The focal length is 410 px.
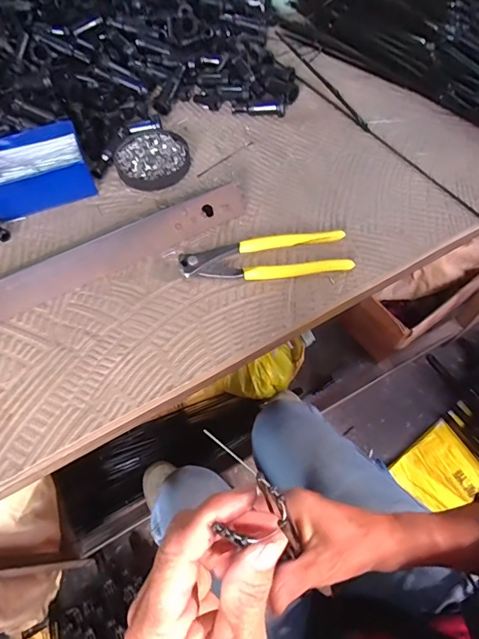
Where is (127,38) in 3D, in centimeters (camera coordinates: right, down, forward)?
(-14.9, -37.0, 54.6)

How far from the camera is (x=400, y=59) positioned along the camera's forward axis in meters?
0.54

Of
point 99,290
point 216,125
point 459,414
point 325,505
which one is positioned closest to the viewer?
point 325,505

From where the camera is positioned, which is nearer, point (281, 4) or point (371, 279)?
point (371, 279)

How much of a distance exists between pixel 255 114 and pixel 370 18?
0.23 metres

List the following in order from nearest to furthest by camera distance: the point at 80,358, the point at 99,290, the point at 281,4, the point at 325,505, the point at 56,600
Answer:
the point at 325,505, the point at 80,358, the point at 99,290, the point at 281,4, the point at 56,600

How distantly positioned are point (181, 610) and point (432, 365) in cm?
115.7

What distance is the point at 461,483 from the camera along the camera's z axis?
1038 mm

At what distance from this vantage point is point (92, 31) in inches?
21.21

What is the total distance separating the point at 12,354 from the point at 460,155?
532 millimetres

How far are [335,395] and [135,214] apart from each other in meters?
0.76

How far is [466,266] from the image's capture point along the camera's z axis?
109.5 centimetres

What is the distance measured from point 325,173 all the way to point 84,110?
1.009 feet

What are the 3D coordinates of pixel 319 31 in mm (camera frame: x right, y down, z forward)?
(115, -416, 596)

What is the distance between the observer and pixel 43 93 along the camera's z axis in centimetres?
46.5

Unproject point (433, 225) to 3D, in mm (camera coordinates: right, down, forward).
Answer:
(204, -99, 434)

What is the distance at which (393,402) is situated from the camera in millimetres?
1127

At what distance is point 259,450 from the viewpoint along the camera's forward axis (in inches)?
22.56

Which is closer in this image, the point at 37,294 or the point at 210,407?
the point at 37,294

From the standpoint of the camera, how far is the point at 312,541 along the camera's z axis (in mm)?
292

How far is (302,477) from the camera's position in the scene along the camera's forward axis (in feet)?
1.66

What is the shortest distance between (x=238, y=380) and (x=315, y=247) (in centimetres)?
73.9
